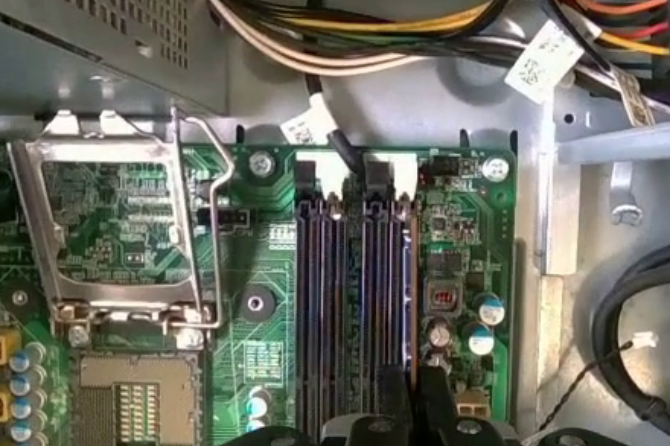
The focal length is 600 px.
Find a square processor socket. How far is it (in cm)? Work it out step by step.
Position in the image: (136, 402)
Edges: (76, 417), (200, 417)
Apparent size = 200 - 76 = 124 px
True size ~ 3.9 cm
Distance from the camera = focal length * true size / apparent size = 600 * 3.9 / 124 = 18.9 cm
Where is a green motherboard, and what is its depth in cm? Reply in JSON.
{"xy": [349, 280], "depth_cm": 18.2}
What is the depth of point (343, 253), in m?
0.182
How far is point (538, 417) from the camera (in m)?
0.202
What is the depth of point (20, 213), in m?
0.186
